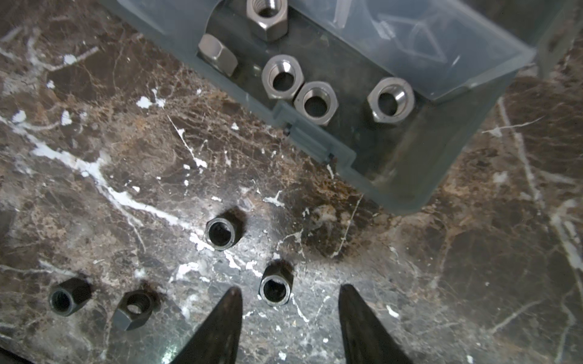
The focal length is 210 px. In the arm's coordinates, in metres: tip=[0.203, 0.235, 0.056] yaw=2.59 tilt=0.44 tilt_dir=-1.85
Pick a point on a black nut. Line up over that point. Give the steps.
Black nut: at (69, 294)
Going straight down, the gripper lands at: (297, 255)
Offset right in the picture: about -0.163 m
Offset up in the picture: about -0.030 m
Picture right, in the arm's axes = (cos(yaw), sin(yaw)) = (cos(2.59), sin(2.59)) = (-0.852, 0.524)
Picture up, in the arm's axes = (-sin(yaw), cos(yaw)) = (-0.524, -0.852)
Move = offset right * picture right + offset up * picture up = -0.163 * (-0.852, 0.524) + (-0.030) * (-0.524, -0.852) = (0.155, -0.060) m
Goal = tip + move = (0.203, 0.235) + (0.155, -0.060) = (0.358, 0.175) m
Length of the move = sqrt(0.155^2 + (-0.060)^2) = 0.166 m
Lined up to begin with (within 0.02 m)? 0.166 >= 0.02, so no
